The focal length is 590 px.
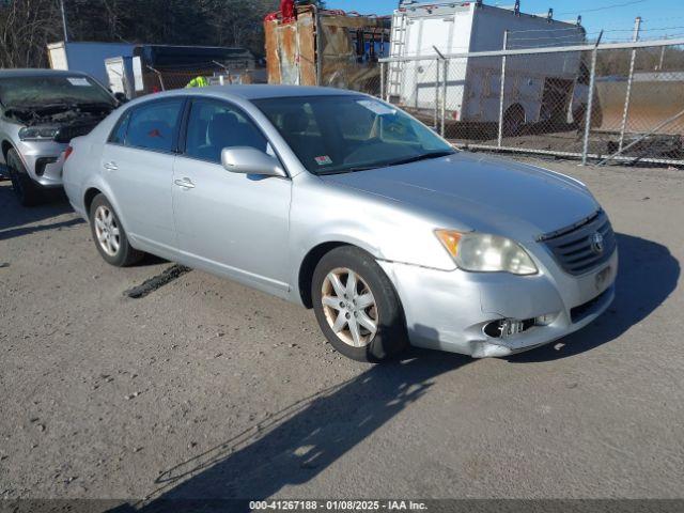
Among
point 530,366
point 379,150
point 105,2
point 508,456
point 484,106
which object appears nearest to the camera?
point 508,456

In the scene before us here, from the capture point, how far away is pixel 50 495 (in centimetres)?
261

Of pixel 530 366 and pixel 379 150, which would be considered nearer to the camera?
pixel 530 366

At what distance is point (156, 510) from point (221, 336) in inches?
67.3

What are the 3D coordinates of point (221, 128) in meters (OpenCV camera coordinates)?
(-0.88, -0.94, 4.32)

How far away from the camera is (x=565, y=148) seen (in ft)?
38.4

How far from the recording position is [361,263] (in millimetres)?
3377

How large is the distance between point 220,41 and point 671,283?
46.7 m

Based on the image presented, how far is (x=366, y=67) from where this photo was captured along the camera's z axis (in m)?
14.8

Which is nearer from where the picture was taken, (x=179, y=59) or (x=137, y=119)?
(x=137, y=119)

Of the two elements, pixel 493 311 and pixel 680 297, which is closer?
pixel 493 311

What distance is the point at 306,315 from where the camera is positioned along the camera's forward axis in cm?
439

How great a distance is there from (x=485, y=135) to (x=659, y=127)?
4.30 m

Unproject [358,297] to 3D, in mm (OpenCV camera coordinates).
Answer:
(98, 243, 3482)

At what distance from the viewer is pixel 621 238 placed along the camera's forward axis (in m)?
5.76

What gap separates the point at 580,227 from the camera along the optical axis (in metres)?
3.47

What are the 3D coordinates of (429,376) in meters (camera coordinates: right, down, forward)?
(0.50, 0.70, 3.41)

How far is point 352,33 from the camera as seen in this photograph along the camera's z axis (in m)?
14.4

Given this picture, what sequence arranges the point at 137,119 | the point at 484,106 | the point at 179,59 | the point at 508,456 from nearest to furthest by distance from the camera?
the point at 508,456 < the point at 137,119 < the point at 484,106 < the point at 179,59

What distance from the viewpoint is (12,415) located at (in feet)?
10.6

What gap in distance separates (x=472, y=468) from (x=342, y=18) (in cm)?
1319

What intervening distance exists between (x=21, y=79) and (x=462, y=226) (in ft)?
27.4

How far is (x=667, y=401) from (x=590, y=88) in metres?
6.65
